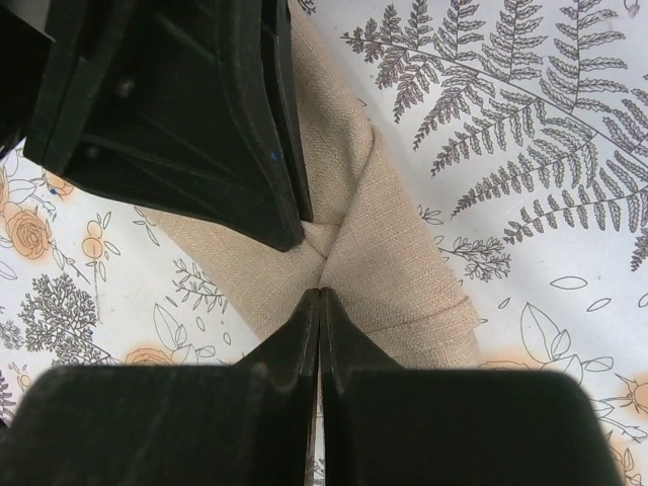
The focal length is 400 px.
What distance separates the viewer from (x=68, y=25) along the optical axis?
0.223 ft

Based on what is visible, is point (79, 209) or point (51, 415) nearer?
point (51, 415)

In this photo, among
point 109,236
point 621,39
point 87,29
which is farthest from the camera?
point 109,236

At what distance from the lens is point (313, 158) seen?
6.28 inches

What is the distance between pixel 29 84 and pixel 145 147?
29 millimetres

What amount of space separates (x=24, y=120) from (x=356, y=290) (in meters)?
0.111

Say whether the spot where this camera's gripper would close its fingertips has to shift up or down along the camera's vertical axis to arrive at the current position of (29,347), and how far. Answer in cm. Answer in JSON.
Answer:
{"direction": "down", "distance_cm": 3.9}

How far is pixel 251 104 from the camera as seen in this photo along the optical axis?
3.56 inches

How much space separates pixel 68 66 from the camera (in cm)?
7.7

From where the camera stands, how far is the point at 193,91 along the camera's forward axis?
9.4 centimetres

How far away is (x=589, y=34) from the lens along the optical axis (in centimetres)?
13.7

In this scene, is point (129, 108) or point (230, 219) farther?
point (230, 219)

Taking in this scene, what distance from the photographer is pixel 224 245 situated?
0.171 meters

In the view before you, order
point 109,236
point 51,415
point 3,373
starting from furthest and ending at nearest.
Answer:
1. point 3,373
2. point 109,236
3. point 51,415

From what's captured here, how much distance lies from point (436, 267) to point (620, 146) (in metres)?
0.078

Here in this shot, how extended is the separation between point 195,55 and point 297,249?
88 millimetres

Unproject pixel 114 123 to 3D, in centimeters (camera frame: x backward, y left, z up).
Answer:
(-9.9, 5.3, 3.1)

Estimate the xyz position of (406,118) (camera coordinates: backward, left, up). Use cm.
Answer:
(-15.6, -3.2, 5.1)

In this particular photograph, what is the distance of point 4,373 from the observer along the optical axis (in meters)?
0.238

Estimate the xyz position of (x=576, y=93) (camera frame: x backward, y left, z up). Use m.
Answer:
(-0.140, -0.090, 0.055)

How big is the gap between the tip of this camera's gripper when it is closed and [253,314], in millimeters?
38

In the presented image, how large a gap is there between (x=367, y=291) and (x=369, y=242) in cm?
1.8

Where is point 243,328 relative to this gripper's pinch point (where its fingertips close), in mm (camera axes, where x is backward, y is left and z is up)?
(-42, 37, -20)

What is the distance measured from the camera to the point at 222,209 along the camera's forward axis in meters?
0.134

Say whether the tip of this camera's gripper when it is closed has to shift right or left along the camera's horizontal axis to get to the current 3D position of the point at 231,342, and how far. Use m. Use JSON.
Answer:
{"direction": "left", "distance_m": 0.044}

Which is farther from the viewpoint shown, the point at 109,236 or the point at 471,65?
the point at 109,236
